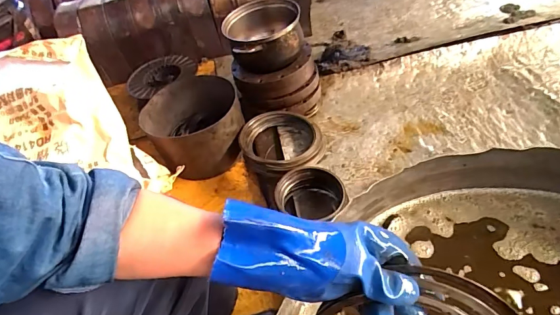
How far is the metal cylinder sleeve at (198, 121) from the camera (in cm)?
105.1
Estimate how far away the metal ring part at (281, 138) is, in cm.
97.6
